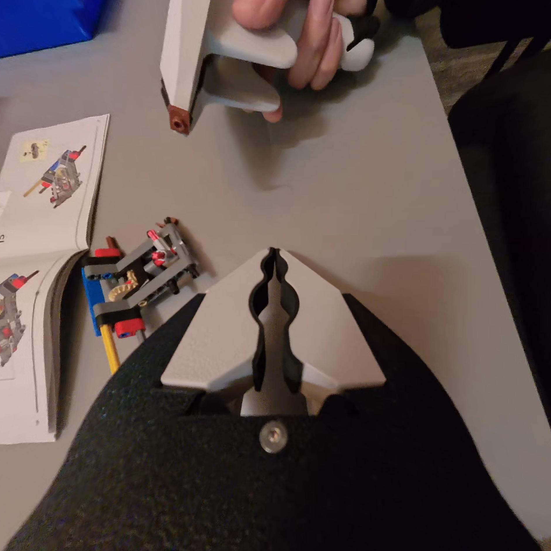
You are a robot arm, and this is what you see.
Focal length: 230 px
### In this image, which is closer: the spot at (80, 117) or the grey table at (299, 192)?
grey table at (299, 192)

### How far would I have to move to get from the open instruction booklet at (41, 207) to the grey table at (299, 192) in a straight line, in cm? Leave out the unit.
21.7

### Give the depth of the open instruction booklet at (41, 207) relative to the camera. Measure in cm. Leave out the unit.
19.9

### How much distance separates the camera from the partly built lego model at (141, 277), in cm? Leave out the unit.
15.7

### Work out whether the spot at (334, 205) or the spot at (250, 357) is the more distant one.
spot at (334, 205)

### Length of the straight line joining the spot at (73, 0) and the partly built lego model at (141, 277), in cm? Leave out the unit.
28.6

